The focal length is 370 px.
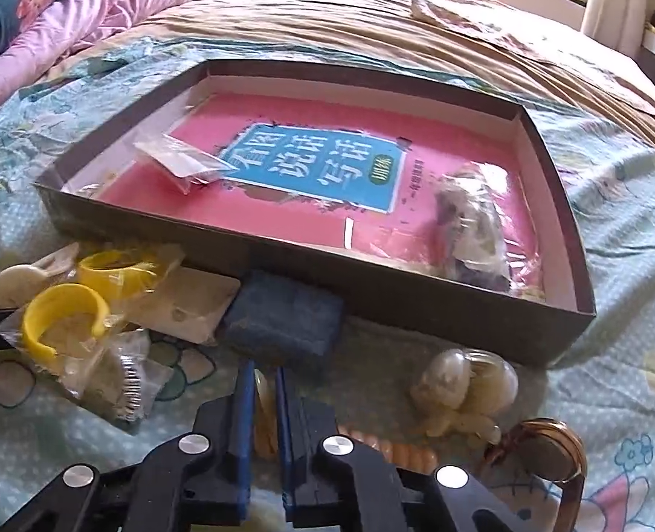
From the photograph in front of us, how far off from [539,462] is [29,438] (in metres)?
0.207

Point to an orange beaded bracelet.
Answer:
[406, 453]

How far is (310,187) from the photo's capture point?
225 millimetres

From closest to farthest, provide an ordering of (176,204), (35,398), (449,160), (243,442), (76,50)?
(243,442) < (35,398) < (176,204) < (449,160) < (76,50)

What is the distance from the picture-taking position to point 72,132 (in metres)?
0.302

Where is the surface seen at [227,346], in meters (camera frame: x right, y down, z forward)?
(-0.040, 0.033, 0.144)

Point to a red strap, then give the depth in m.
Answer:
(548, 458), 0.110 m

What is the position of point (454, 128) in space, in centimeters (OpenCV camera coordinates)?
(11.3, -11.7, 29.2)

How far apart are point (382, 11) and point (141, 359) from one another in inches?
34.92

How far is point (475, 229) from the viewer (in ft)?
0.531

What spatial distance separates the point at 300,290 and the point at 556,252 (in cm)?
14.2

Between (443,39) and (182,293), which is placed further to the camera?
(443,39)

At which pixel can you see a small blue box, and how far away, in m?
(286, 316), 0.139 m

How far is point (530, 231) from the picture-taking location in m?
0.209

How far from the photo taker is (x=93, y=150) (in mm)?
215

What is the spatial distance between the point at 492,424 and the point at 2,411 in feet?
0.661

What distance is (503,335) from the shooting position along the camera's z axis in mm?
142

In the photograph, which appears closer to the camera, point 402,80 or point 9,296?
point 9,296

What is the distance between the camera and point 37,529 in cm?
3.9

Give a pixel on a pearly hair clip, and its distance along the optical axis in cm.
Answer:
(464,388), 11.2 cm

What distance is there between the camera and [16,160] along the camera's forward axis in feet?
0.897
